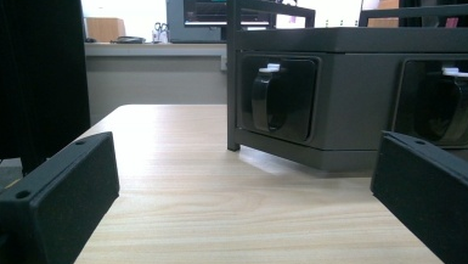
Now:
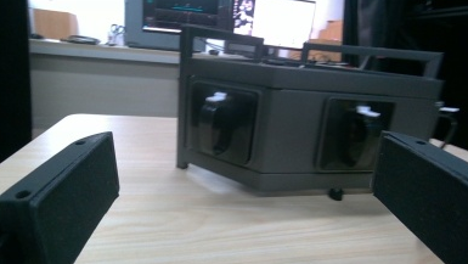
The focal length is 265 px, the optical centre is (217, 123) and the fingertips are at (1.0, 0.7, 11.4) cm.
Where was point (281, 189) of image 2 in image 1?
[346, 168]
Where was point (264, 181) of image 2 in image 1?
[327, 160]
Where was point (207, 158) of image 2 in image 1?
[261, 137]
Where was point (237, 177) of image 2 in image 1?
[295, 156]
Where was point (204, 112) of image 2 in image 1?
[257, 85]
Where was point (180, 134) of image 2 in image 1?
[230, 115]
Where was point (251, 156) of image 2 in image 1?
[310, 131]
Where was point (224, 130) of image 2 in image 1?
[279, 105]
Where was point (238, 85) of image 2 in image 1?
[293, 54]
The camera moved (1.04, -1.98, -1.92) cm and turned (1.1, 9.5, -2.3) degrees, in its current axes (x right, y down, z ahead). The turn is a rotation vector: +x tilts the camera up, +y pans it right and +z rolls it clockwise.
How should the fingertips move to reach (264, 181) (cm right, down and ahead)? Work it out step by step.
Match in image 1: (327, 160)
Lens distortion: small
Without the rotation = (327, 160) rotated by (-1.1, -9.5, 2.3) degrees = (277, 166)
Parallax in y = 166 - 181 = -15 px
Pixels from centre = 166 - 123 = 43 px
Depth = (focal length * move down - pixels from centre * move ahead) / parallax = (265 * (-1.98) - 43 * (-1.92)) / (-15) = (-524.7 - (-82.56)) / (-15) = -442.14 / (-15) = 29.5 cm
Right of the camera = (x - centre x) * depth / focal length = (264 - 217) * 29.5 / 265 = 5.2 cm
Down from the camera = (y - centre y) * depth / focal length = (181 - 123) * 29.5 / 265 = 6.5 cm
Offset = (right, down, depth) - fingertips = (5.2, 6.5, 29.5) - (1.0, 0.7, 11.4) = (4.2, 5.8, 18.1) cm
Between the fingers? no
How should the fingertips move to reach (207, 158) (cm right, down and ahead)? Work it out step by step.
Match in image 1: (261, 137)
Lens distortion: small
Without the rotation = (261, 137) rotated by (-1.1, -9.5, 2.3) degrees = (216, 143)
Parallax in y = 143 - 158 = -15 px
Pixels from centre = 143 - 123 = 20 px
Depth = (focal length * move down - pixels from centre * move ahead) / parallax = (265 * (-1.98) - 20 * (-1.92)) / (-15) = (-524.7 - (-38.4)) / (-15) = -486.3 / (-15) = 32.4 cm
Right of the camera = (x - centre x) * depth / focal length = (207 - 217) * 32.4 / 265 = -1.2 cm
Down from the camera = (y - centre y) * depth / focal length = (158 - 123) * 32.4 / 265 = 4.3 cm
Offset = (right, down, depth) - fingertips = (-1.2, 4.3, 32.4) - (1.0, 0.7, 11.4) = (-2.2, 3.6, 21.0) cm
Between the fingers? no
